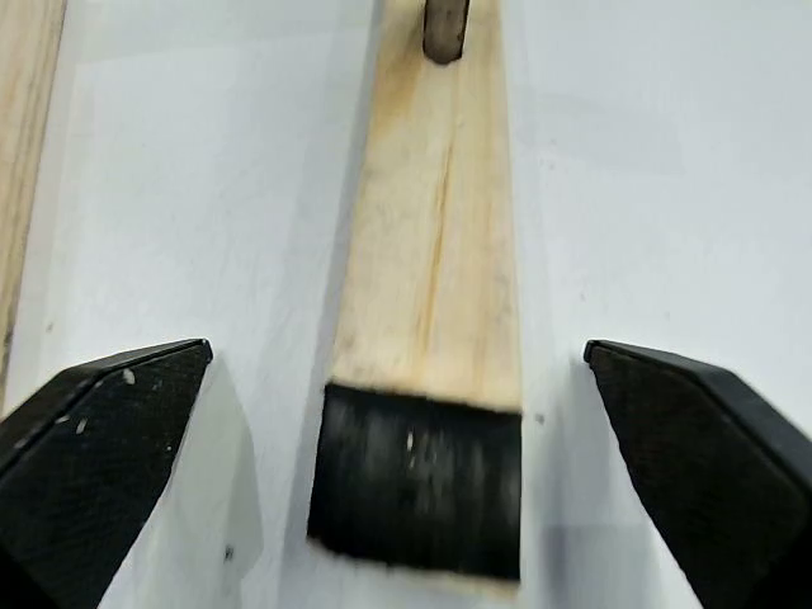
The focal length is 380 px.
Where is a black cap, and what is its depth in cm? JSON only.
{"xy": [416, 481], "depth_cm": 7.8}
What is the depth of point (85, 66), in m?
0.135
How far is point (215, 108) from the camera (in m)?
0.130
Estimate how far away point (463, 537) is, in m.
0.076
